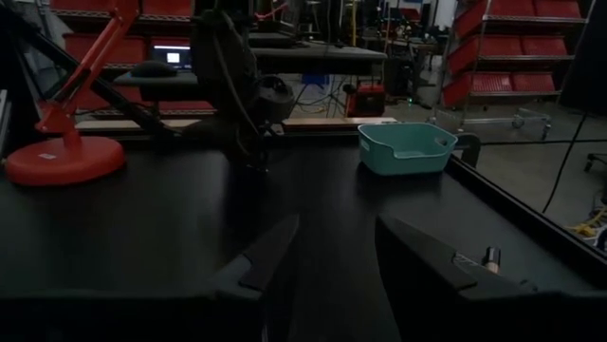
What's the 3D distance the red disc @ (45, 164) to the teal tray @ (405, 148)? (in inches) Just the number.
22.7
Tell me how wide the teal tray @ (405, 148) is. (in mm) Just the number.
152
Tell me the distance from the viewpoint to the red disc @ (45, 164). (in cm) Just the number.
42.2
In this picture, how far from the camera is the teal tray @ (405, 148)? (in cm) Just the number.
59.0
